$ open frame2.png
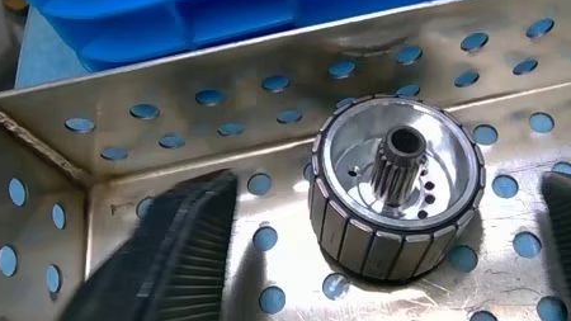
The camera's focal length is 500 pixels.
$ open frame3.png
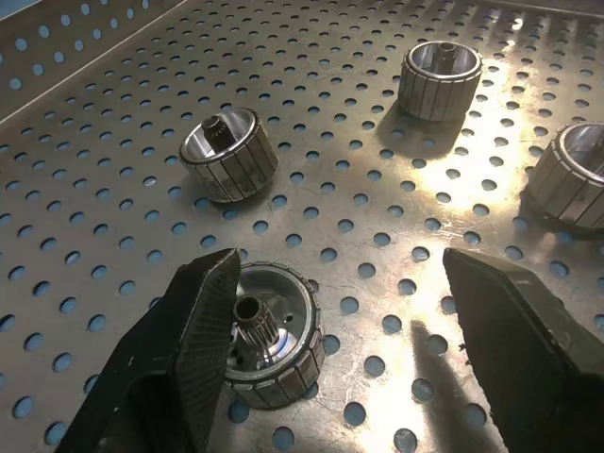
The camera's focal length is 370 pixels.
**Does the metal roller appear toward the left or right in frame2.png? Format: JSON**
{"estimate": "right"}

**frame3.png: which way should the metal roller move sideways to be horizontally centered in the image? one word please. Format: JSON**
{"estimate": "left"}

